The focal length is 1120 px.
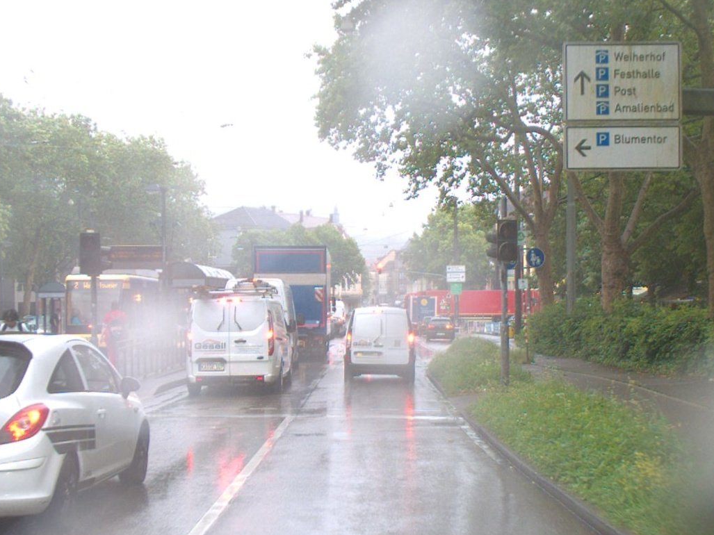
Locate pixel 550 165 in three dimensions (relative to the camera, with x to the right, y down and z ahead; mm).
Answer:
(3055, -1530, 17712)

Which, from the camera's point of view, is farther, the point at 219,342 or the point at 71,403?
the point at 219,342

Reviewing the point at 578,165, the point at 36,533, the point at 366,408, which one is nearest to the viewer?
the point at 36,533

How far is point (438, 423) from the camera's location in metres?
17.9

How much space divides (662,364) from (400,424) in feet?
21.0

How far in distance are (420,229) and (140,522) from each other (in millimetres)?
9311

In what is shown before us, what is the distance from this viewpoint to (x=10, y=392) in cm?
786

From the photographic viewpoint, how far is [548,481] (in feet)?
35.6

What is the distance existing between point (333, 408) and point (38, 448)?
31.5 metres

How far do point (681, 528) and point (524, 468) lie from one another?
4769mm

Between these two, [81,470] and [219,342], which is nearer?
[81,470]

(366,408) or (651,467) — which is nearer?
(651,467)

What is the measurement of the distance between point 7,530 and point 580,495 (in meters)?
4.81

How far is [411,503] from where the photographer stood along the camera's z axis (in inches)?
401

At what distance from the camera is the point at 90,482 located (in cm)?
858

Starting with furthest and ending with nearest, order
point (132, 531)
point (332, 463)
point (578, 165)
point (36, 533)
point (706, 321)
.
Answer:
point (332, 463) > point (706, 321) > point (578, 165) > point (132, 531) > point (36, 533)

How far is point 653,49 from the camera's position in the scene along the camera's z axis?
17.5 meters

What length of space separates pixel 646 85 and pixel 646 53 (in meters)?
0.47

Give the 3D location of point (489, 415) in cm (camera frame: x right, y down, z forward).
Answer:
(204, 217, 1711)

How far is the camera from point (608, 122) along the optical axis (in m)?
17.5

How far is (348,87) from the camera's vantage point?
3625 cm

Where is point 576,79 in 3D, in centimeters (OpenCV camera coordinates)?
(342, -278, 1747)

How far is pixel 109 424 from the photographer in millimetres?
9215
